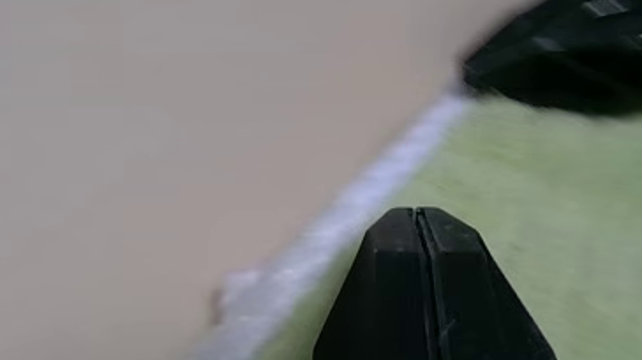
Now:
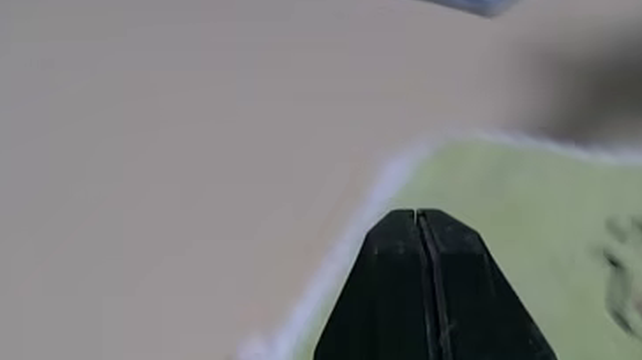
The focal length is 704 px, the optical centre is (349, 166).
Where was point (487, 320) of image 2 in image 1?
on the gripper
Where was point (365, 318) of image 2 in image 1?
on the gripper
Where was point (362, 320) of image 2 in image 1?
on the gripper
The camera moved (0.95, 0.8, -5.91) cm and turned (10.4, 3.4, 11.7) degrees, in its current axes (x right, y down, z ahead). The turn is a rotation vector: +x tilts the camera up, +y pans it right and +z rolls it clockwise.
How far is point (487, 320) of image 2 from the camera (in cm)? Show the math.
Same point in image 1: it moves with the camera, so can't triangulate
Estimated depth ≈ 9.3 cm
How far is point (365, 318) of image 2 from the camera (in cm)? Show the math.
Same point in image 1: it moves with the camera, so can't triangulate
Estimated depth ≈ 9.6 cm
